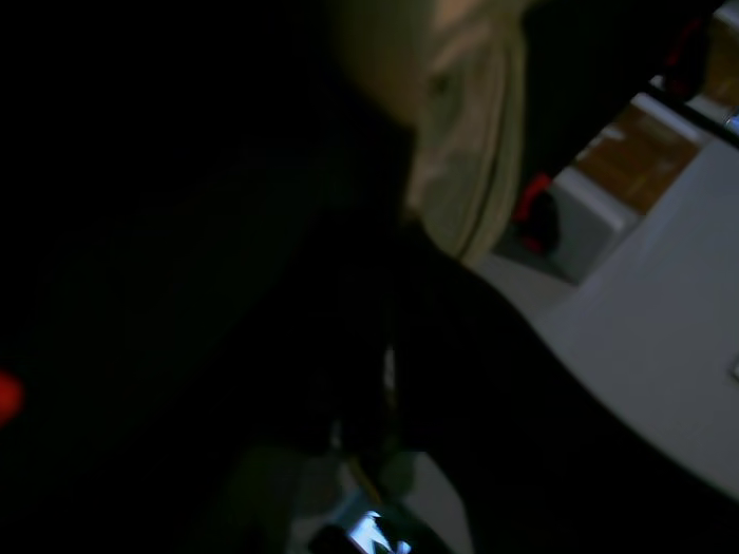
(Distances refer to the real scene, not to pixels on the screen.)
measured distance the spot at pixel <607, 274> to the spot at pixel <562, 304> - 0.5 feet
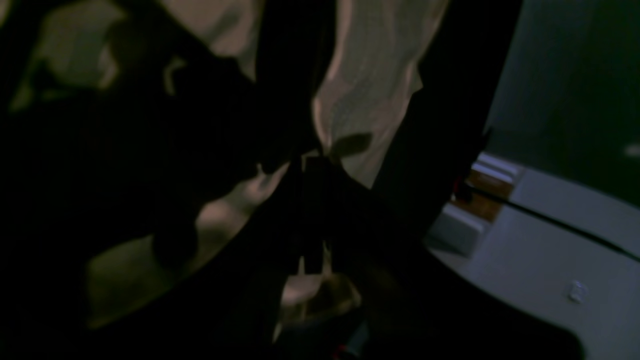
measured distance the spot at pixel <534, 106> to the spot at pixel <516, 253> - 3.9 feet
